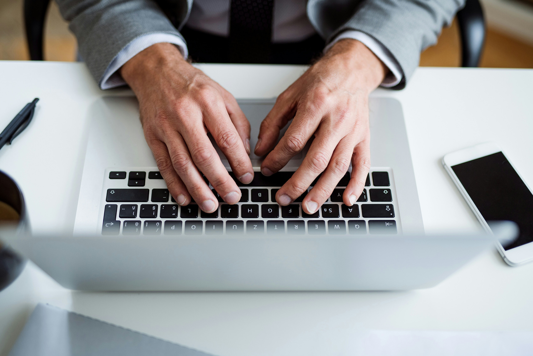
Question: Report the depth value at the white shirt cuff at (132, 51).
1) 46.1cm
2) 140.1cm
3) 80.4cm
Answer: 1)

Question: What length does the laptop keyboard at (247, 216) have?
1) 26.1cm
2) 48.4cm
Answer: 1)

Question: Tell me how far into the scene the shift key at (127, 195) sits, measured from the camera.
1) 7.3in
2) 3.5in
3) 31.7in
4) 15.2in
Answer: 4)

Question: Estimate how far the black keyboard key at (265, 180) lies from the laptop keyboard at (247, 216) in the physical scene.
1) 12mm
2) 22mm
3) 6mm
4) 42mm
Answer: 4)

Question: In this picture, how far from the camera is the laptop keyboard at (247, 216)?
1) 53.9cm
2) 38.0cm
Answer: 2)

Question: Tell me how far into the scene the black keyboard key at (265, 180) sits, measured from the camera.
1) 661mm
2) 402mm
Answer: 2)

